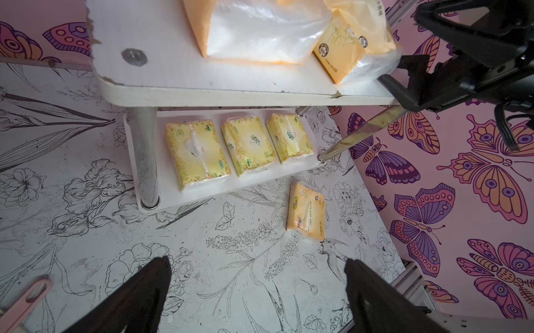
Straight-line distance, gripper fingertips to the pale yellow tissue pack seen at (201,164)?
27.2 cm

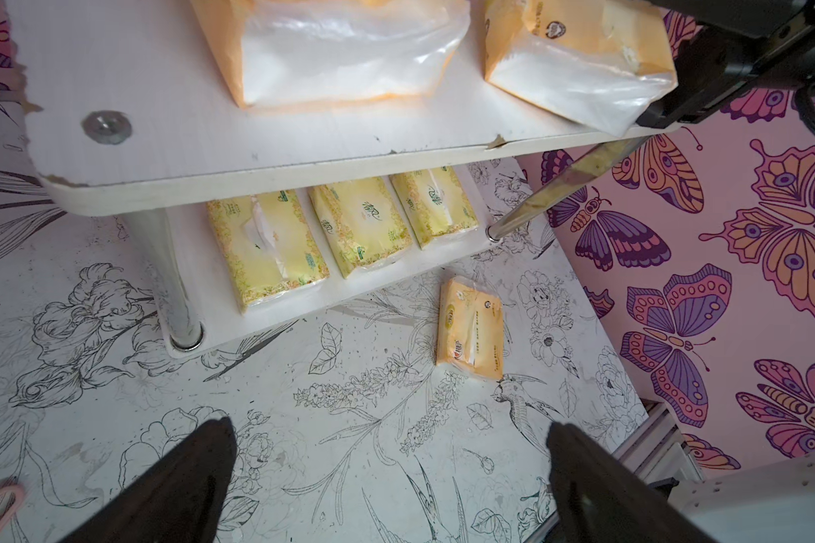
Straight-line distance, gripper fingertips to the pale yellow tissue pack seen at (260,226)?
30.5 cm

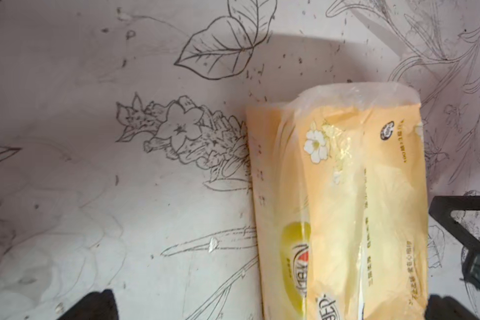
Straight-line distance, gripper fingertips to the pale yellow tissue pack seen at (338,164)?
6.7 cm

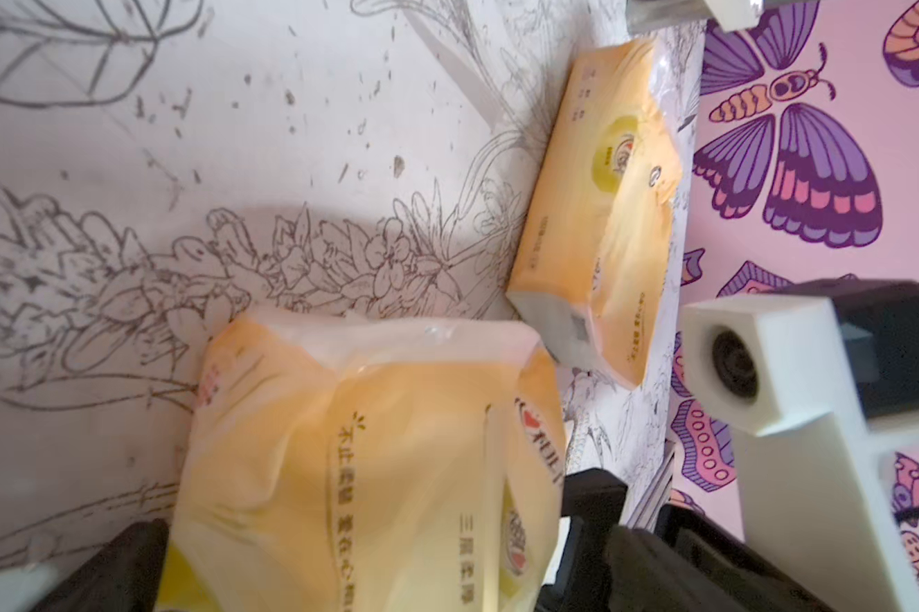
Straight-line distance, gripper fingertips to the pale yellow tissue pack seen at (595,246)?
13.4 cm

